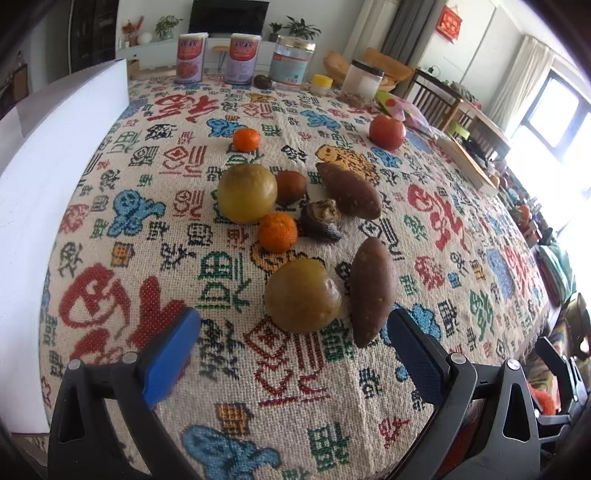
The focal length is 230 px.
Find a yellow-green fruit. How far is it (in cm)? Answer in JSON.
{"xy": [303, 294], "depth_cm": 12.8}
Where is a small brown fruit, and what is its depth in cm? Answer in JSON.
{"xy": [290, 186], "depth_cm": 20.5}
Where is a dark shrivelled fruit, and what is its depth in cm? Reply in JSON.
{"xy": [322, 220], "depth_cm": 18.5}
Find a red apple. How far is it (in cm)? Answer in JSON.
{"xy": [386, 131], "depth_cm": 33.0}
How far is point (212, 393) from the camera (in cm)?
11.5
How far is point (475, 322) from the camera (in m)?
0.195
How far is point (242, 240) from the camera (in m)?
0.185
